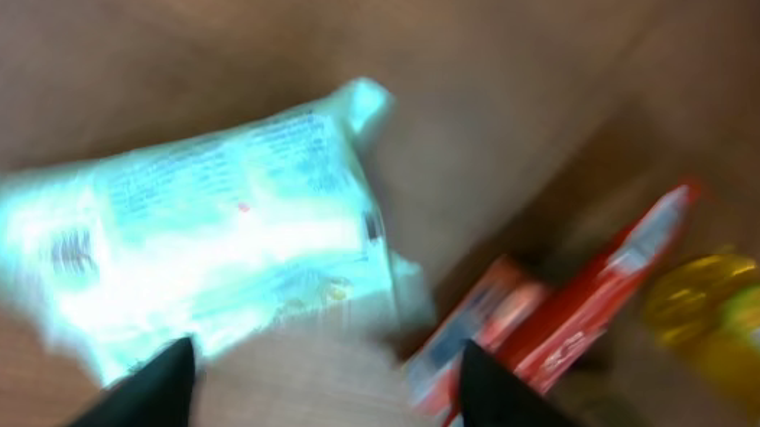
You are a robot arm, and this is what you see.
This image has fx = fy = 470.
Is the yellow bottle at 717,310 less than 0.5 m from where the fingers end?
A) No
B) Yes
B
